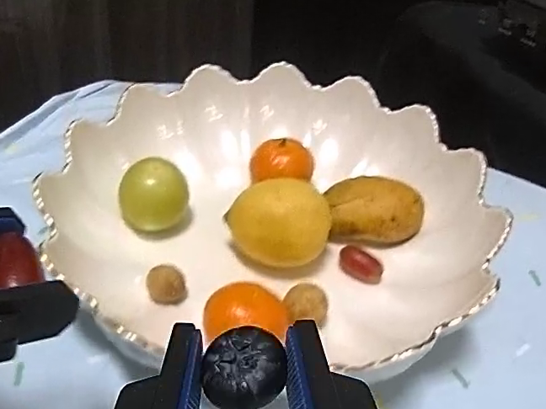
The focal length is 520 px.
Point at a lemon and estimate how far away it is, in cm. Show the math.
Location: (278, 223)
Edges: (226, 222), (331, 222)
Size in the image = 331 - 226 = 105 px
True size ≈ 6.3 cm
Depth = focal length × true size / size in the image = 520 × 6.3 / 105 = 31.2 cm
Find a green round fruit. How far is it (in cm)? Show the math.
Location: (152, 193)
Edges: (153, 156), (153, 231)
Size in the image = 231 - 156 = 75 px
True size ≈ 4.9 cm
Depth = focal length × true size / size in the image = 520 × 4.9 / 75 = 34.0 cm
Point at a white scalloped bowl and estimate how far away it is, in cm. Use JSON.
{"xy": [208, 124], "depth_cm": 40.4}
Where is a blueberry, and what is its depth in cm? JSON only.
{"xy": [245, 359], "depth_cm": 11.4}
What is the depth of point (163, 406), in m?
0.089
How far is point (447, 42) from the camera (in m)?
0.522
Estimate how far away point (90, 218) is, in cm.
32.7
